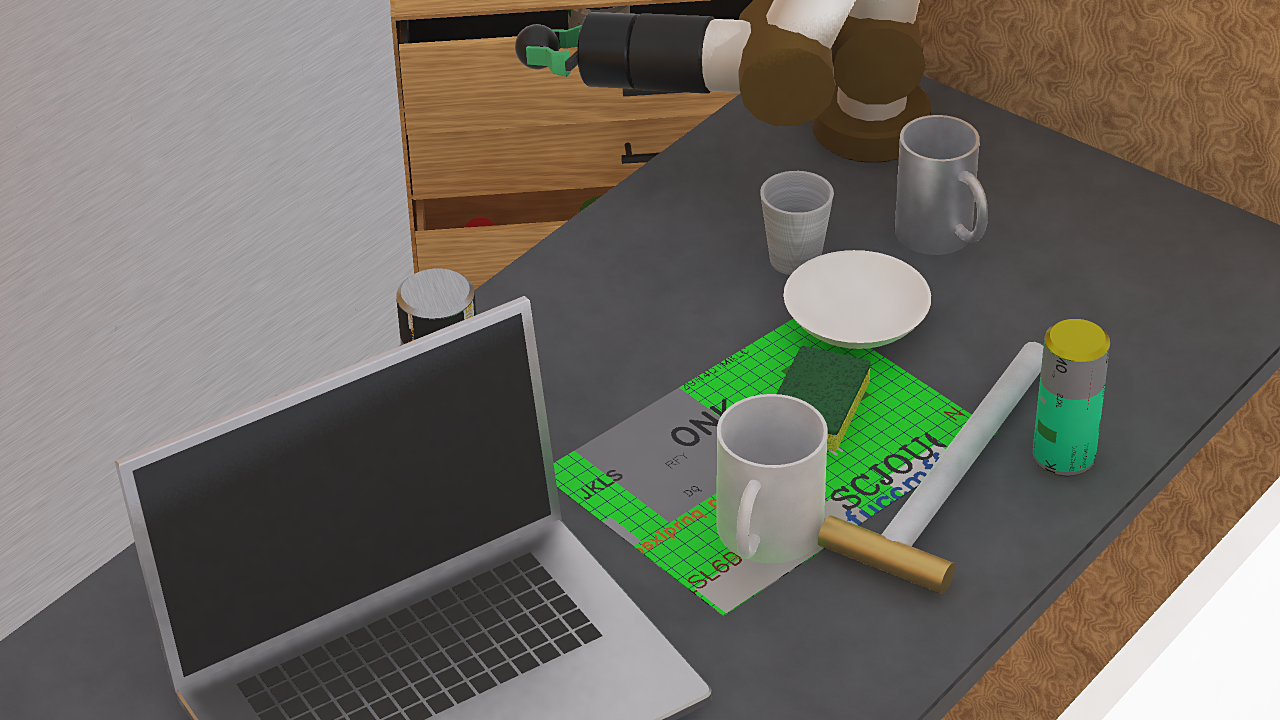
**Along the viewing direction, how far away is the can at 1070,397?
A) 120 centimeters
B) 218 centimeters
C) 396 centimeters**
B

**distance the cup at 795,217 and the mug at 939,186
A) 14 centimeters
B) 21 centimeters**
A

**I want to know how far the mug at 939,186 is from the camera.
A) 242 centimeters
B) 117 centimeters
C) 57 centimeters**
A

